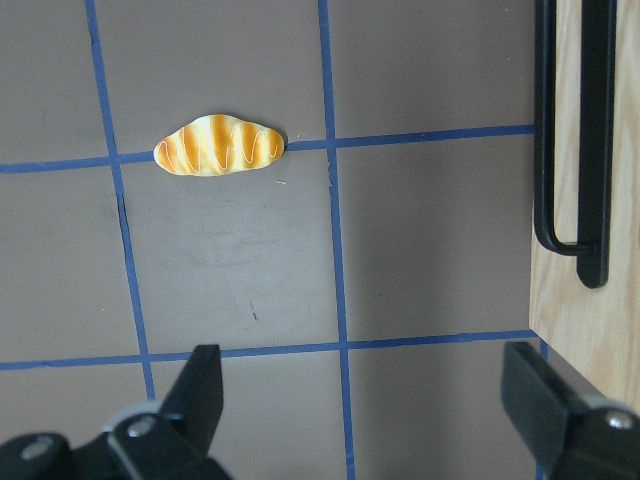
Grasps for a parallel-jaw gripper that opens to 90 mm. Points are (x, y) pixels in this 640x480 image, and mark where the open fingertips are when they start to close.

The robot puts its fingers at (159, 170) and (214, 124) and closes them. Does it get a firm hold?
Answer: No

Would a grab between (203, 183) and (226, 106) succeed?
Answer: Yes

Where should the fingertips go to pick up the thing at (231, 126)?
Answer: [[212, 105], [228, 183]]

